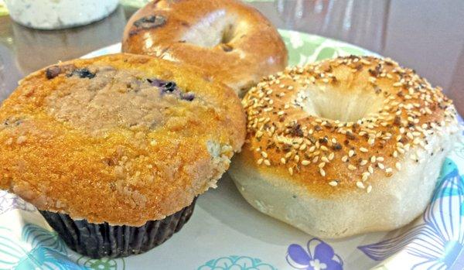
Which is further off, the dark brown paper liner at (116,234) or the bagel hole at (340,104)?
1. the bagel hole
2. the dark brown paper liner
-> 1. the bagel hole
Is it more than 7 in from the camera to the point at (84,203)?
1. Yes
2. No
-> 1. Yes
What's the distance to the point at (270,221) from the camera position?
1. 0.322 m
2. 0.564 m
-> 1. 0.322 m
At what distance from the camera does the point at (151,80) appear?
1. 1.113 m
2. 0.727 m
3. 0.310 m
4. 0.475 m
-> 3. 0.310 m
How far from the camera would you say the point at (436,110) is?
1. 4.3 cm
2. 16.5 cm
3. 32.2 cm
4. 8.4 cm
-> 3. 32.2 cm
